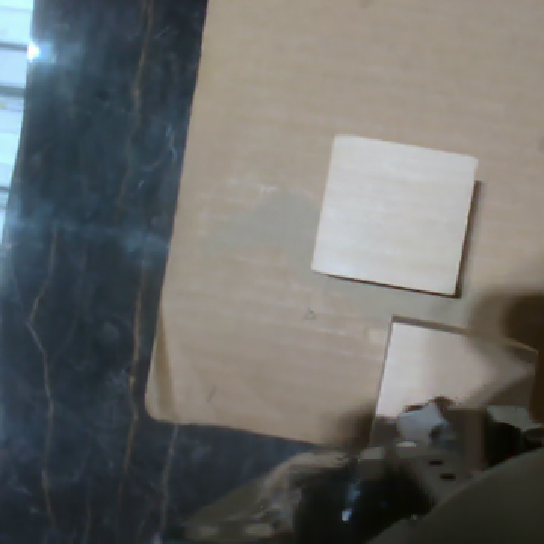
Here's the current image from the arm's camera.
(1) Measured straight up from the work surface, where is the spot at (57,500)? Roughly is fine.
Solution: around 0 inches
